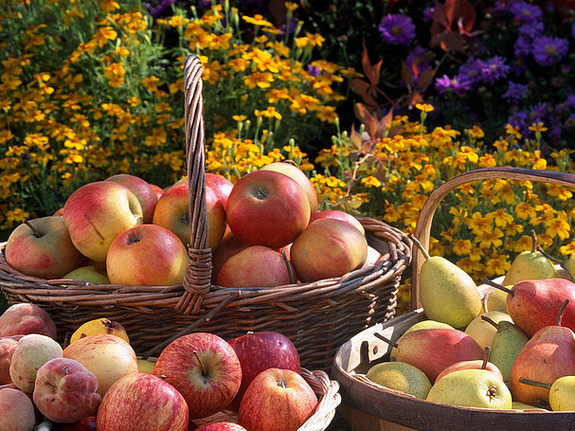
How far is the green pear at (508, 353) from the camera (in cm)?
235.0
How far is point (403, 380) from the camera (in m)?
2.24
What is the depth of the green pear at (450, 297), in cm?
255.7
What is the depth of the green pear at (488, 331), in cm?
244.9
